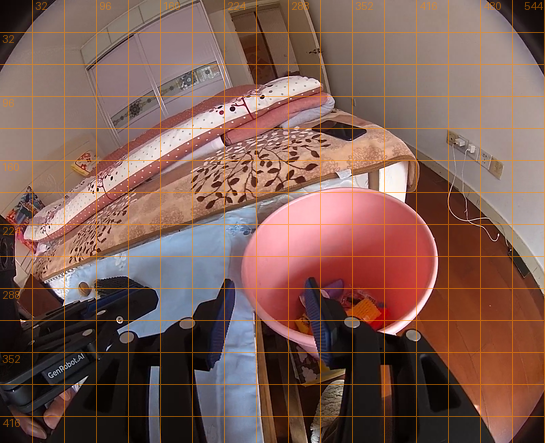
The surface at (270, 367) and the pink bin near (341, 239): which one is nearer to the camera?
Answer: the pink bin near (341, 239)
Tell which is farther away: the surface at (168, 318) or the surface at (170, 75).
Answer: the surface at (170, 75)
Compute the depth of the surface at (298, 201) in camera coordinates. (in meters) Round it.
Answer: 0.29 meters
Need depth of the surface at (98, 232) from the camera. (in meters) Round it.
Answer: 0.52 meters
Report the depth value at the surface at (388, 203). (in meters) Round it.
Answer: 0.24 meters
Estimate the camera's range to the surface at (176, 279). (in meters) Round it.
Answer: 0.29 meters
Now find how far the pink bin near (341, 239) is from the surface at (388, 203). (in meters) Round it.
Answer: 0.11 meters
